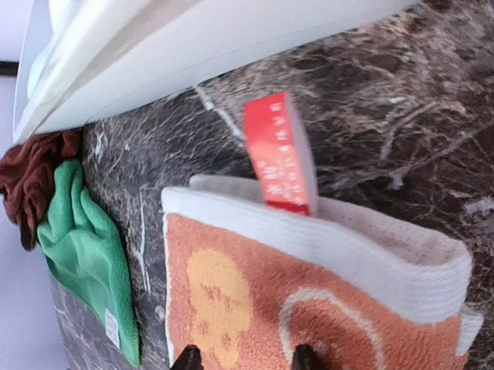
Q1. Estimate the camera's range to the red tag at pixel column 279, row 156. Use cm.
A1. 8.3 centimeters.

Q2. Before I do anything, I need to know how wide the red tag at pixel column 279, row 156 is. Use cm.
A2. 1.8 centimeters.

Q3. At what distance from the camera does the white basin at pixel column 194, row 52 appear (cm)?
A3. 8.1 centimeters.

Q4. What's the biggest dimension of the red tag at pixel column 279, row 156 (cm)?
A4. 3.5 centimeters.

